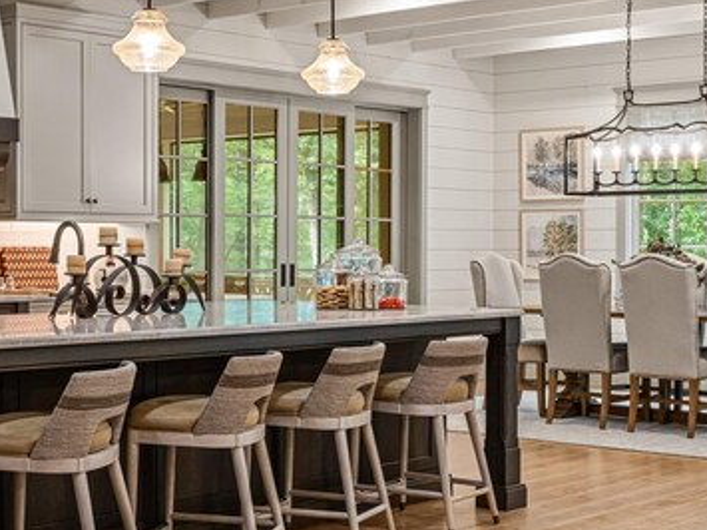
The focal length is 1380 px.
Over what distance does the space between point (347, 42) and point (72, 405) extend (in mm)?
6198

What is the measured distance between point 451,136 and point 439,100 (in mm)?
311

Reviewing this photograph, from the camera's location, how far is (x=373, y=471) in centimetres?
550

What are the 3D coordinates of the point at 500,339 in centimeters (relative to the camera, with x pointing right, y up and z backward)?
(64, -33, -610)

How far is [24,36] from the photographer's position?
24.8 ft

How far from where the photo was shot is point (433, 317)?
18.7 feet

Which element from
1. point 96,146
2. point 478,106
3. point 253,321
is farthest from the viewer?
point 478,106

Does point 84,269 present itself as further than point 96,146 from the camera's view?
No

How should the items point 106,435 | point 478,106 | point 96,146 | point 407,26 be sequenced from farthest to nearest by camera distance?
1. point 478,106
2. point 407,26
3. point 96,146
4. point 106,435

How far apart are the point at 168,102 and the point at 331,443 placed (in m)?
3.48

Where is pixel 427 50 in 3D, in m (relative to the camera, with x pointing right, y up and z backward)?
(0.55, 1.61, -10.48)

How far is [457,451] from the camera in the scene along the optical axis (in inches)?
294

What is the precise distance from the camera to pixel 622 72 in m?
10.7

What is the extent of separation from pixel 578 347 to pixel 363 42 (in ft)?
9.18

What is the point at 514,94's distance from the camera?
11.2 meters

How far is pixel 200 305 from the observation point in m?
5.94

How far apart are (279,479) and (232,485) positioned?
0.84 feet

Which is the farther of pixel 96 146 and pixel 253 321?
pixel 96 146

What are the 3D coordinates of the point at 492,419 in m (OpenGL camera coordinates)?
(0.61, -0.67, -6.07)

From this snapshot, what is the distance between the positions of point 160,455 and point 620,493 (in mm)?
2368

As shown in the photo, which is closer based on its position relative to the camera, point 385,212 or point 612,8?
point 612,8

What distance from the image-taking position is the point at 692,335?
8.04 meters

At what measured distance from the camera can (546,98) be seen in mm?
11028
